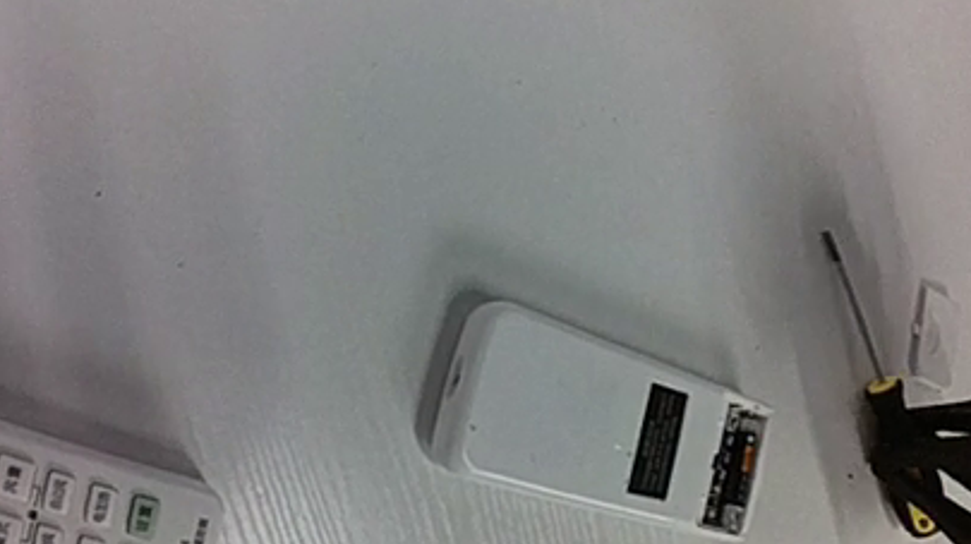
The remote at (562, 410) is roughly 5.1 cm across.
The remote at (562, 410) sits 24.8 cm from the camera.
